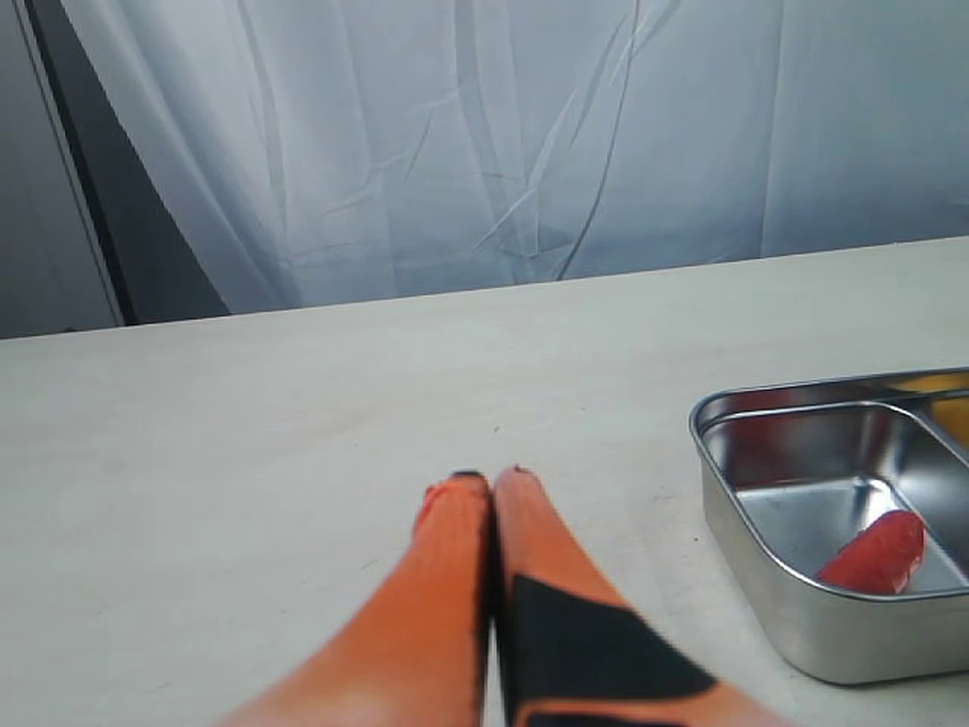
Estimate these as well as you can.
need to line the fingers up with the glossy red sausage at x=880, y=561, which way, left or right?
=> Horizontally, the glossy red sausage at x=880, y=561 is offset from the gripper to the right.
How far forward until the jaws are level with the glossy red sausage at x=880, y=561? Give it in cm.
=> Looking down the gripper's axis, the fingertips are behind the glossy red sausage at x=880, y=561 by 18.5 centimetres.
